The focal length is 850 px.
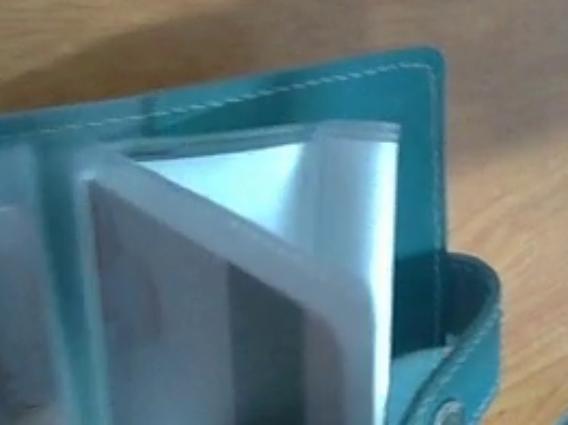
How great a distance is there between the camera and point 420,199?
0.16 meters

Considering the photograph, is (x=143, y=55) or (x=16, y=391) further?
(x=143, y=55)

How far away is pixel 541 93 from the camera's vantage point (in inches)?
9.44

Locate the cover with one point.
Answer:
(396, 152)

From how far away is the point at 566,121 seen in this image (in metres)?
0.26

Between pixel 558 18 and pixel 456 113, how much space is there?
6.0 cm

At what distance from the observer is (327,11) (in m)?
0.16

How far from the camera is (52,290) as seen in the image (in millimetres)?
108

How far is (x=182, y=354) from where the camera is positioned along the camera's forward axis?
3.64 inches

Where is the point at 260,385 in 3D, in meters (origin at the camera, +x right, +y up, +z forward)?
(-0.002, -0.016, 0.080)

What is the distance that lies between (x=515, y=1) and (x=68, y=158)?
5.83 inches

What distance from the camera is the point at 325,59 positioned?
16.2 cm

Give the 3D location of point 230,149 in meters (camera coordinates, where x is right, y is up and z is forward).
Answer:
(-0.007, 0.008, 0.114)

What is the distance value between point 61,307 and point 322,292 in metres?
0.05

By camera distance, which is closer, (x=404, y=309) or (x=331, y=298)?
(x=331, y=298)

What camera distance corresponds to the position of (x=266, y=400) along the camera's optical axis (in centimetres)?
7.9

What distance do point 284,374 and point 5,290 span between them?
43mm

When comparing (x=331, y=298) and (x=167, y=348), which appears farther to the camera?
(x=167, y=348)
